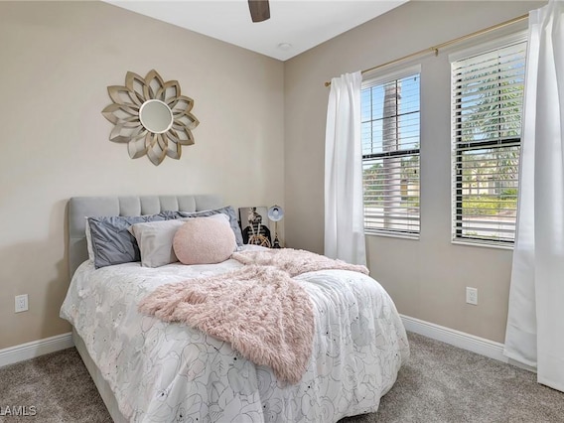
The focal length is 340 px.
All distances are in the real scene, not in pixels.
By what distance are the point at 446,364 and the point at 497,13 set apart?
2418 mm

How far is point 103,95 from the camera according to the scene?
2.77 meters

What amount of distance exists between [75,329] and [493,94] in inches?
132

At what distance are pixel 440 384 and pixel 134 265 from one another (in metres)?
2.12

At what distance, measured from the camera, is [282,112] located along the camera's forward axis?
4.04m

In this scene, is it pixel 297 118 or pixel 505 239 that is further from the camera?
pixel 297 118

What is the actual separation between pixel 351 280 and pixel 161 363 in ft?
3.48

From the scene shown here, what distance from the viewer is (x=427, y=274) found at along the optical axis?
2.75 meters

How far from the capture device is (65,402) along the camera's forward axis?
1.93m

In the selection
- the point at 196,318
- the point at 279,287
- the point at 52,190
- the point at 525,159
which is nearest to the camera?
the point at 196,318

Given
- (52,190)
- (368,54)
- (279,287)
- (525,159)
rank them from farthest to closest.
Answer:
(368,54), (52,190), (525,159), (279,287)

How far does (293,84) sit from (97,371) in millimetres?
3314

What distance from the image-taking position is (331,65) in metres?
3.46

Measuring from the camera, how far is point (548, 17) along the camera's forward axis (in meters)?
2.00

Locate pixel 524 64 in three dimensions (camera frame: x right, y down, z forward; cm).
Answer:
(159, -97, 220)

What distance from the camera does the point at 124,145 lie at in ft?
9.53

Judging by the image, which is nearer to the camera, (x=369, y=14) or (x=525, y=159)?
(x=525, y=159)

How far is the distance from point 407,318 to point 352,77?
2227mm

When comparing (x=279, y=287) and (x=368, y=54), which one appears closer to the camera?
(x=279, y=287)

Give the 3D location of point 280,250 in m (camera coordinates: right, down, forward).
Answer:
(-0.01, 0.30, 2.62)

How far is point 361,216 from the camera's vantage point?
10.3 feet

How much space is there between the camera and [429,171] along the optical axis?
270cm

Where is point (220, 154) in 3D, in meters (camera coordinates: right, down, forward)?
(-0.63, -0.60, 3.53)
